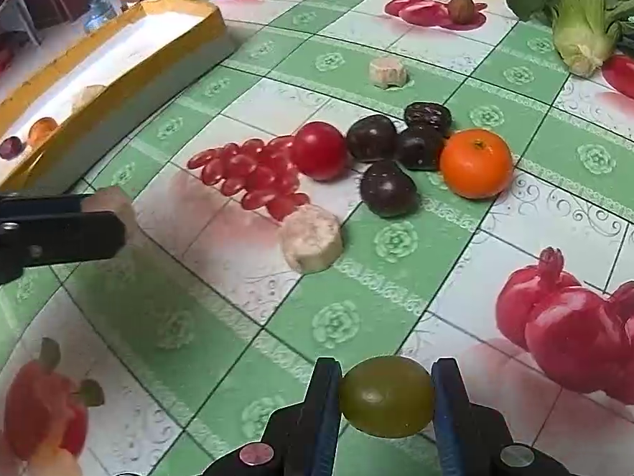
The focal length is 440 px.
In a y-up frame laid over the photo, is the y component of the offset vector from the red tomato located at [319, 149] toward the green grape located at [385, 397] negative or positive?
negative

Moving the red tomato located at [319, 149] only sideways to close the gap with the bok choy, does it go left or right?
right

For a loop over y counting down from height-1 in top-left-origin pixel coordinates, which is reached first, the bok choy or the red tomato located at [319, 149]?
the red tomato

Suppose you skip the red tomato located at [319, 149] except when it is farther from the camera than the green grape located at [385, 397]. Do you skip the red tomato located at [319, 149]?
no

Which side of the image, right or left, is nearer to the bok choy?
right

